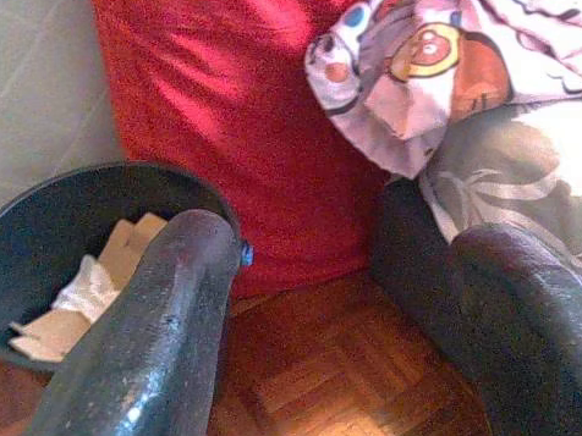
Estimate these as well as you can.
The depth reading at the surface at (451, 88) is 19.6in.
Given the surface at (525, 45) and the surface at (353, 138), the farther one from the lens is the surface at (353, 138).
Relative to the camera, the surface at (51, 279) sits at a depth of 24.9in.
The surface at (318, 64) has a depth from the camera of 22.0in.
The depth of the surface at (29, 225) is 23.0in.
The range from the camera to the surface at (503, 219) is 20.6in.
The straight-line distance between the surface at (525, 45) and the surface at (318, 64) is 8.7in.
